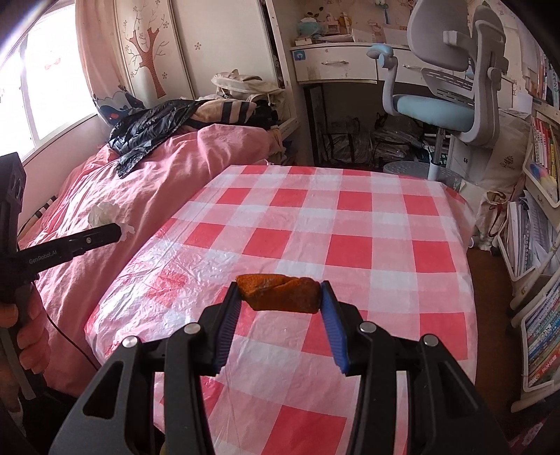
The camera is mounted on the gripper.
- am i right that point (391, 346) is further from camera than point (188, 95)
- no
- Roughly how far is point (188, 95) from point (168, 208) in the actual scene?
- 1118 mm
- Give me the range from the camera to point (256, 72).
- 880 mm
- checking depth order, point (168, 208) or point (433, 291) nearer the camera?
- point (433, 291)
- Determine whether point (343, 314) is located at a distance greater than 200 mm from the camera.
- no
